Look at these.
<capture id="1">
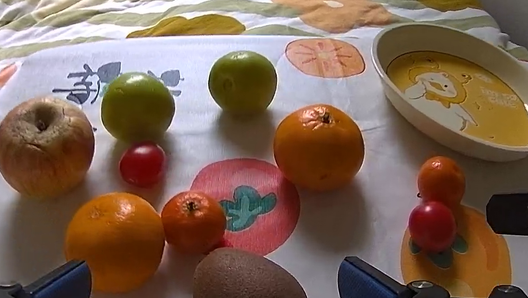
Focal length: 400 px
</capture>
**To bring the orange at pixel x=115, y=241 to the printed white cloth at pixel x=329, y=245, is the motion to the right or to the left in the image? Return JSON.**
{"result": "right"}

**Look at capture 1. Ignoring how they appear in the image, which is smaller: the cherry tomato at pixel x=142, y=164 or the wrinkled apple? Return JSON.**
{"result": "cherry tomato"}

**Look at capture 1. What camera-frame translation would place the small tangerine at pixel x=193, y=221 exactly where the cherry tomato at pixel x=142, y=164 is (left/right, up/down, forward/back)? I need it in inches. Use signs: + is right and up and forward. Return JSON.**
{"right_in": -1.5, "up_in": 1.3, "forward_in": 1.6}

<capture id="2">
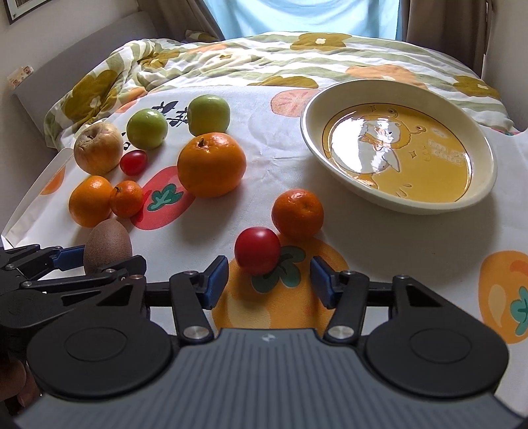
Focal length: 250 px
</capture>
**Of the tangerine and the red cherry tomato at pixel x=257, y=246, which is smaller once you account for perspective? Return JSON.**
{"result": "red cherry tomato"}

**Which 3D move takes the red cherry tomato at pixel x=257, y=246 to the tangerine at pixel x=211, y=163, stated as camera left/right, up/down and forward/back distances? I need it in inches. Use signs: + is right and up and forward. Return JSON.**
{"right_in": -1.5, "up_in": 2.3, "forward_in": 1.3}

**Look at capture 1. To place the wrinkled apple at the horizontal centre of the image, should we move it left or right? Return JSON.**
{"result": "right"}

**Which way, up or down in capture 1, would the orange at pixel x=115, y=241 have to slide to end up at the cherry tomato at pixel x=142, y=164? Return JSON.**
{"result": "up"}

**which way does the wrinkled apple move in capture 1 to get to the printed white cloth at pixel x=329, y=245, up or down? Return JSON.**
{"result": "down"}

